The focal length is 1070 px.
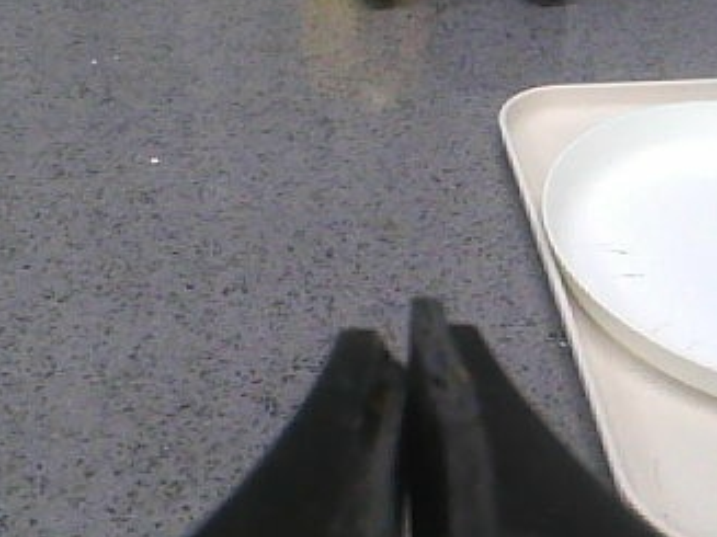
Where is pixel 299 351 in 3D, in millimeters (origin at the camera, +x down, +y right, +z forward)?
(29, -21, 383)

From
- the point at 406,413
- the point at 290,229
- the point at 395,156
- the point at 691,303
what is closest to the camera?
the point at 406,413

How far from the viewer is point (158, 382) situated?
1.222 ft

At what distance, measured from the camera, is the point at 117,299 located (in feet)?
1.334

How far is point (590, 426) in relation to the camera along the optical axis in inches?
13.95

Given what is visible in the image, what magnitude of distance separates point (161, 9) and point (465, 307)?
0.299 meters

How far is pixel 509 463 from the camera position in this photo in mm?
89

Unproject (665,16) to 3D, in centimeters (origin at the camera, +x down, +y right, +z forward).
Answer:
(-14.2, 17.4, 59.2)

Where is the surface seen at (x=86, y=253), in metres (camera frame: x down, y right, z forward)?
(-0.006, -0.106, 0.428)

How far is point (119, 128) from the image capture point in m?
0.500

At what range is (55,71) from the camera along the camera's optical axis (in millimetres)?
545

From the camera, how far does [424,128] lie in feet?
1.637

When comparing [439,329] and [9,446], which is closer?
[439,329]

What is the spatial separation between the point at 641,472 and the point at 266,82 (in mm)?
285

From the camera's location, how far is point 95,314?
0.400 metres

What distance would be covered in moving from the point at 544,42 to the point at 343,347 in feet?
1.580

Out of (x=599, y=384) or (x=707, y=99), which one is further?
(x=707, y=99)

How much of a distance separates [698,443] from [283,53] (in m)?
0.308

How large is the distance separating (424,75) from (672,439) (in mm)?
254

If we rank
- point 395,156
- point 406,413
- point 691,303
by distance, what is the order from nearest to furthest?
point 406,413
point 691,303
point 395,156

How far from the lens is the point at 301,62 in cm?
55.2

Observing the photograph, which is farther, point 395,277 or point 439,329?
point 395,277

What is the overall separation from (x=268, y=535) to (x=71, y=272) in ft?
1.163
